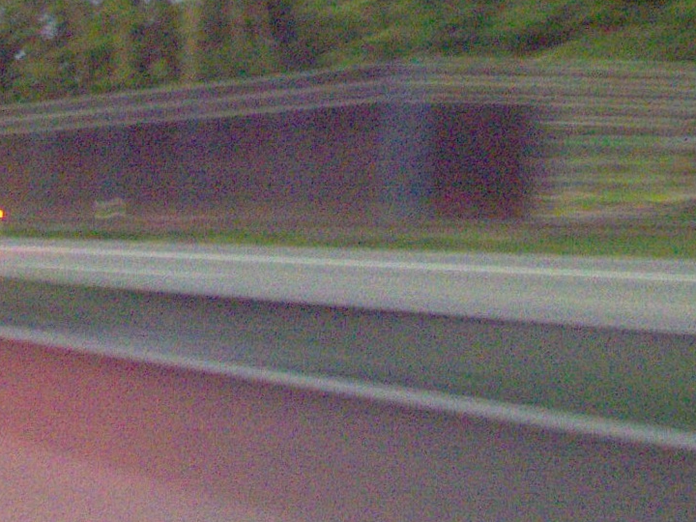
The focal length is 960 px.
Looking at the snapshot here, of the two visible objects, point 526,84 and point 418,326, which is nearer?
point 418,326

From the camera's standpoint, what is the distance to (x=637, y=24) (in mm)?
48112

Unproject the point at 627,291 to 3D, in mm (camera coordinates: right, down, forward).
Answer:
(3898, 391, 14253)

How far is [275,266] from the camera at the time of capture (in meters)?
19.8

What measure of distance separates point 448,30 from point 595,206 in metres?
33.4

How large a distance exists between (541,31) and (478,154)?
93.2ft

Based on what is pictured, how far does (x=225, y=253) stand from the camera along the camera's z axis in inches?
969

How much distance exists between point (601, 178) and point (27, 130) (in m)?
21.1

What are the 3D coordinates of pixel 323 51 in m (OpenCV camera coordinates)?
(-1.81, -14.41, 67.79)

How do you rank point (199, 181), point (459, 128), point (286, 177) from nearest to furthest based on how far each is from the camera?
point (459, 128) → point (286, 177) → point (199, 181)

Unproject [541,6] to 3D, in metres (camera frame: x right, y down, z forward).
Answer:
(10.33, -13.33, 52.43)

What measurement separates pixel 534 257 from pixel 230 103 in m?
12.1

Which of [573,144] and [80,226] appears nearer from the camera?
[573,144]

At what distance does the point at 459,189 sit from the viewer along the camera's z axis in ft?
86.1

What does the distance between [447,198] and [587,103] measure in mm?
4685

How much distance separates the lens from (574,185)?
27.0 meters

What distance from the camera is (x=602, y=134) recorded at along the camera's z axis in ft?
88.9

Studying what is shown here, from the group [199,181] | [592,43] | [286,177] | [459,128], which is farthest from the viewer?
[592,43]

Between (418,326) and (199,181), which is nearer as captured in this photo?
(418,326)

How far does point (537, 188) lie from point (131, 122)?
13978 millimetres

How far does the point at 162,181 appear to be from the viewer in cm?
3146

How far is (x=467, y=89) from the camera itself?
26.3m

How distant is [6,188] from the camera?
36.5m
